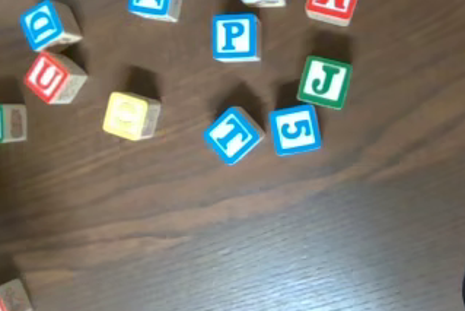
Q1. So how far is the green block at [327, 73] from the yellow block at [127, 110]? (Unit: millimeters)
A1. 144 millimeters

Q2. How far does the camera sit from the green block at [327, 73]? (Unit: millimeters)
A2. 313 millimeters

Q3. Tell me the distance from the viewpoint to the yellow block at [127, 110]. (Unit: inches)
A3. 13.7 inches

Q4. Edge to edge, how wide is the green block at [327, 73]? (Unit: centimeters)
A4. 3.0 centimeters

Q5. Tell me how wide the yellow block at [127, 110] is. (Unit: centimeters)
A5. 3.0 centimeters

